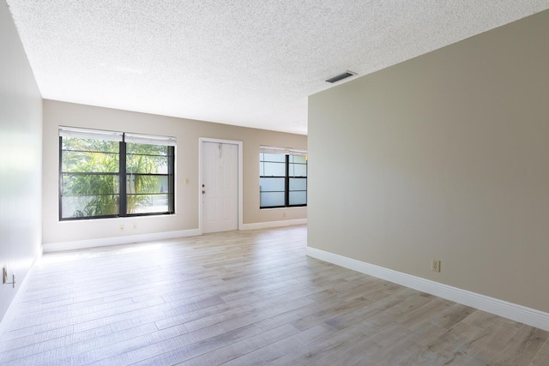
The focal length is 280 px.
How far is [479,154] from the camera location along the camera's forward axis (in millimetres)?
2574

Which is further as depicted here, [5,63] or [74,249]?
[74,249]

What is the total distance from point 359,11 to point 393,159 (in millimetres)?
1661

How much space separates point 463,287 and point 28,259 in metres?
4.70

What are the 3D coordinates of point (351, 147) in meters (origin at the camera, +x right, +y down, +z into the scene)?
(1.04, -0.47, 3.77)

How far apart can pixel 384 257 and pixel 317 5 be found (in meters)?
2.74

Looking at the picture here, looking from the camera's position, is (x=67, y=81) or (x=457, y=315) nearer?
(x=457, y=315)

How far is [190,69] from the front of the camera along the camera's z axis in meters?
3.34

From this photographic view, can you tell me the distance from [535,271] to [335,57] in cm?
266

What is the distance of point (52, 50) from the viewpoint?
9.53ft

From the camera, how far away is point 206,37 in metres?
2.63

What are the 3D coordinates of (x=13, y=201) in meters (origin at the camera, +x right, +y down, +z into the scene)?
(-2.26, 0.16, 2.42)

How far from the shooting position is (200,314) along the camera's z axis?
247cm

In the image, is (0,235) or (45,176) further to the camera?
(45,176)

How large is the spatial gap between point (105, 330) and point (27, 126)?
2466 mm

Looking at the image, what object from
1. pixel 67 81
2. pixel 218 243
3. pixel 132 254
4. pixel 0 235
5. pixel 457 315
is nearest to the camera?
pixel 0 235

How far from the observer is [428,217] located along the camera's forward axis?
294 centimetres

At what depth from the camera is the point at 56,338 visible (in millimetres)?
2084

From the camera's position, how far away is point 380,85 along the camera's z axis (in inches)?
135

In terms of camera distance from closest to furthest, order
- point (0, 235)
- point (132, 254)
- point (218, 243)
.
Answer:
point (0, 235) → point (132, 254) → point (218, 243)

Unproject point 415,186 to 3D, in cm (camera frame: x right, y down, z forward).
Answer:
(154, 4, 305)

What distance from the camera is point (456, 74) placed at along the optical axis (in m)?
2.74

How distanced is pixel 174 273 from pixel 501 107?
388 centimetres
